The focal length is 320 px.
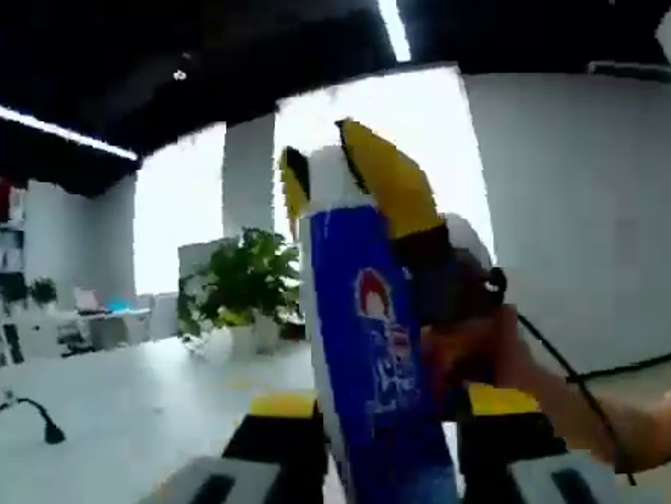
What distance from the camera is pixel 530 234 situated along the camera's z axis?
2010mm

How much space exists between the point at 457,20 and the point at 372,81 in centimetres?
96.3

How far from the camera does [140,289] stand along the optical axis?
372.5 cm

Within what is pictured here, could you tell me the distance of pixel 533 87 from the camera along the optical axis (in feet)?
6.56

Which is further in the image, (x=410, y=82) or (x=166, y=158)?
(x=166, y=158)

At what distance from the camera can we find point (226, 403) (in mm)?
471

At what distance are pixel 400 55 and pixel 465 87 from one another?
0.64 meters

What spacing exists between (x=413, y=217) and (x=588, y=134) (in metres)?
2.71

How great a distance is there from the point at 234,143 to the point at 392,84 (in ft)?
5.53

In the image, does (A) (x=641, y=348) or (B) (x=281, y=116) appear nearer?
(A) (x=641, y=348)

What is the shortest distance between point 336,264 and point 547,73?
2.95 m

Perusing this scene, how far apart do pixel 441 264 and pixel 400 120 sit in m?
2.67

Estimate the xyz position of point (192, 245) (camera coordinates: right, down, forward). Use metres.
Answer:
(-1.397, -0.065, 2.887)

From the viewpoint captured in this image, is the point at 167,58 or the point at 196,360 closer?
the point at 196,360

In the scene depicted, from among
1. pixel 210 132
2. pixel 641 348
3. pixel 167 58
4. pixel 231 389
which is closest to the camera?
pixel 231 389

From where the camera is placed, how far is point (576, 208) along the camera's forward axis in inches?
72.71

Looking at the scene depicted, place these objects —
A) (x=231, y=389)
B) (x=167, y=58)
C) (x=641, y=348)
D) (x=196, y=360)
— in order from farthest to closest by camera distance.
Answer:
(x=167, y=58)
(x=641, y=348)
(x=196, y=360)
(x=231, y=389)

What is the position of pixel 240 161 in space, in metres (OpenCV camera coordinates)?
(-0.974, -0.899, 3.050)

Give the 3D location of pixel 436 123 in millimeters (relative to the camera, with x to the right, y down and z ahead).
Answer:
(805, -1061, 2388)

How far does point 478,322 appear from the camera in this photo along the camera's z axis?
0.542 ft

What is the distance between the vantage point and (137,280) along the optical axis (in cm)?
376.9

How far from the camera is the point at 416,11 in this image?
1955mm

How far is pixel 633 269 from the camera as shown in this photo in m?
1.60
